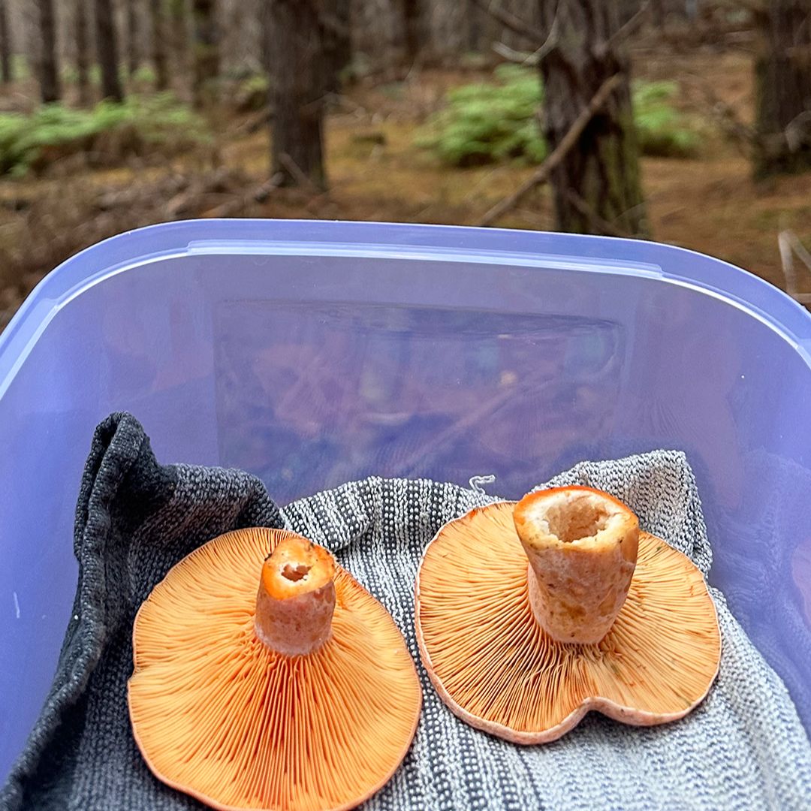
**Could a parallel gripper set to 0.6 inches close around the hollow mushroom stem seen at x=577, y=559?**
No

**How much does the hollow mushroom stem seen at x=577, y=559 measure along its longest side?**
1.7 inches

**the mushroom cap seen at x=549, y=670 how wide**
3.6 inches

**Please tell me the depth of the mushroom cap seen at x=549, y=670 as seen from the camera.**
14.8 inches

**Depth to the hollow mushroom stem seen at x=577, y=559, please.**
13.8 inches

